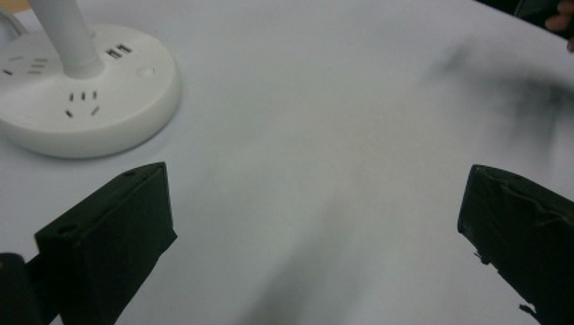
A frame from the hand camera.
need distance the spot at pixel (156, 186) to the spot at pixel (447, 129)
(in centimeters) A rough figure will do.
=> ~26 centimeters
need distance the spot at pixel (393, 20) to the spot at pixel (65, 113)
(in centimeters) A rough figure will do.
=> ~37 centimeters
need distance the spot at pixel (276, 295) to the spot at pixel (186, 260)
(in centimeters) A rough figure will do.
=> ~5 centimeters
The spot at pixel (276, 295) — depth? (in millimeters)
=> ~162 millimeters
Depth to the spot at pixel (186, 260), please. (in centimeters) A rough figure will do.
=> ~16 centimeters
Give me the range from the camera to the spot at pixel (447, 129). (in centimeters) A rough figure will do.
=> ~27 centimeters
